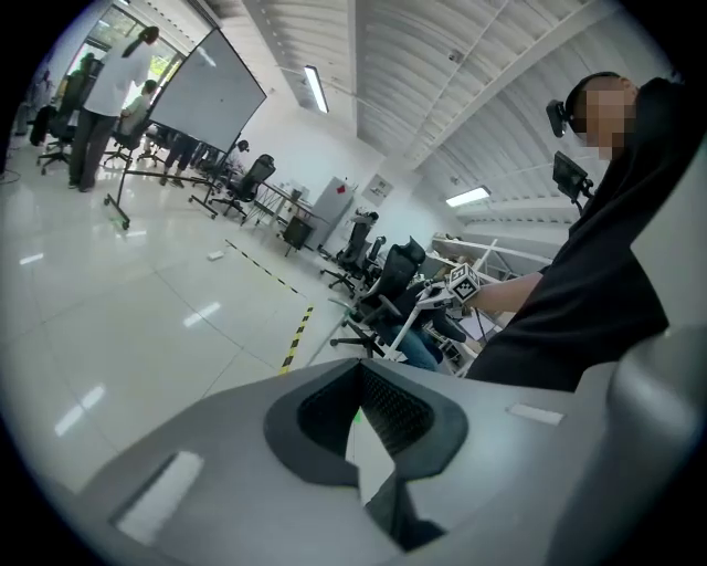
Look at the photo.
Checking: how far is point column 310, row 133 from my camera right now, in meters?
3.106
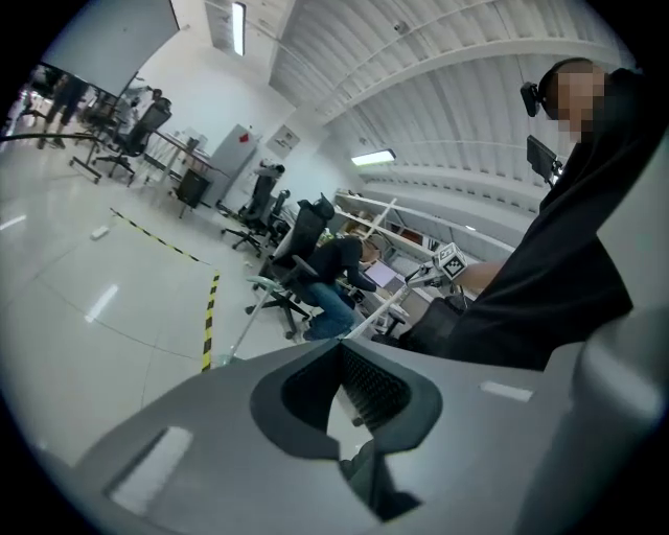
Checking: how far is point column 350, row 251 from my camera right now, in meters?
1.229
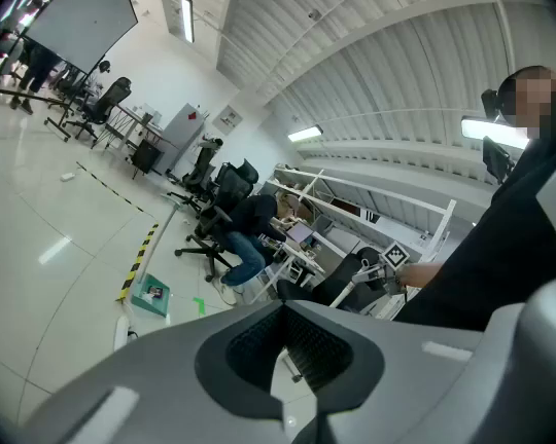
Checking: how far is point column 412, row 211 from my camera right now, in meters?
1.427
